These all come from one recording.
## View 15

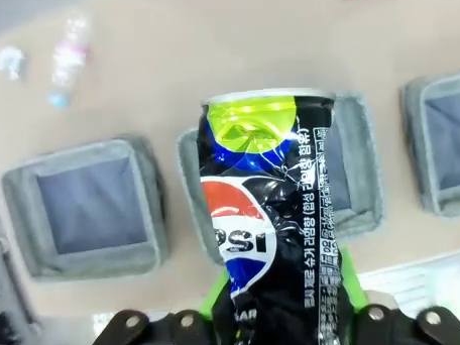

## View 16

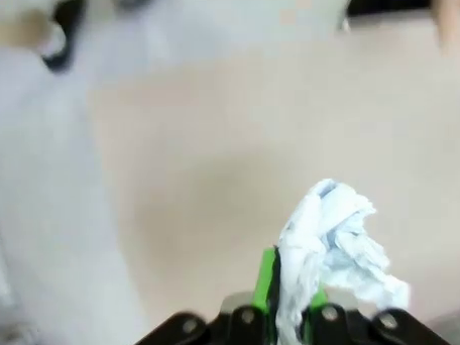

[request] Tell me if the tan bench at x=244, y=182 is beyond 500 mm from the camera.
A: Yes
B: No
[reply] B
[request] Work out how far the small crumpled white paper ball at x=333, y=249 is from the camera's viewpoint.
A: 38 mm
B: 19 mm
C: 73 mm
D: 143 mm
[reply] D
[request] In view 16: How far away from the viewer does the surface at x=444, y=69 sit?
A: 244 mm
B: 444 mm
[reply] A
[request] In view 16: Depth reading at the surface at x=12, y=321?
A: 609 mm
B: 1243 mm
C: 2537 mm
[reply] B
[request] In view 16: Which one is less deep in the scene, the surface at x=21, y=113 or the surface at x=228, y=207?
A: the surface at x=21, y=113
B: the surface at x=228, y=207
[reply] B
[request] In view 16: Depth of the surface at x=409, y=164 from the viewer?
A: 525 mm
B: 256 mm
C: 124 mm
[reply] B
